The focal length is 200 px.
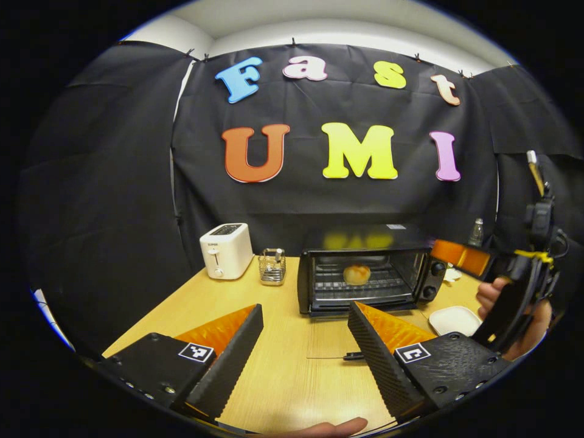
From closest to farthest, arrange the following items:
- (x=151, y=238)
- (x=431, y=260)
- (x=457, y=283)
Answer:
(x=431, y=260), (x=457, y=283), (x=151, y=238)

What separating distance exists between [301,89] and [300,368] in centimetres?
105.4

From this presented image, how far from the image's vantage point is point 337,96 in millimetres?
690

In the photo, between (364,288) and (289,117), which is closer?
(364,288)

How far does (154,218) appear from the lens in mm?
679

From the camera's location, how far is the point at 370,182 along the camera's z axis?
29.62 inches

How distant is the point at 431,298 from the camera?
0.31 metres

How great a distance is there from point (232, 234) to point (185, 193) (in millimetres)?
443

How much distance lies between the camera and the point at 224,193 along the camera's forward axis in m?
0.79

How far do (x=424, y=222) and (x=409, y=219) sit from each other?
0.279 ft

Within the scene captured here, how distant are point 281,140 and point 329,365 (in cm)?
83.4

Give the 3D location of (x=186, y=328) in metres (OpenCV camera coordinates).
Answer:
(-0.237, 0.264, 0.311)

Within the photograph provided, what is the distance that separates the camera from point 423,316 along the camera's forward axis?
308 mm

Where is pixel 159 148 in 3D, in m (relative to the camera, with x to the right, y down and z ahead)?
(-0.589, -0.348, 0.654)

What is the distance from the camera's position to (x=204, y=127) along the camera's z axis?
0.73m

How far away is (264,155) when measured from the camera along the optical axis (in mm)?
762

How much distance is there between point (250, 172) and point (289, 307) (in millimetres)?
603

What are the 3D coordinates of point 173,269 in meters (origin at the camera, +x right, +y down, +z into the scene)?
(-0.563, 0.263, 0.760)

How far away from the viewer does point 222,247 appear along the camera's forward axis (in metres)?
0.51

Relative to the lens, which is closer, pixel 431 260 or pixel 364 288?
pixel 431 260

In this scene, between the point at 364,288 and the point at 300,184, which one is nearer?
the point at 364,288

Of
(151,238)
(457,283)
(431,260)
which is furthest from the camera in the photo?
(151,238)

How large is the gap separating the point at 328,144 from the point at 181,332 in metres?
0.85
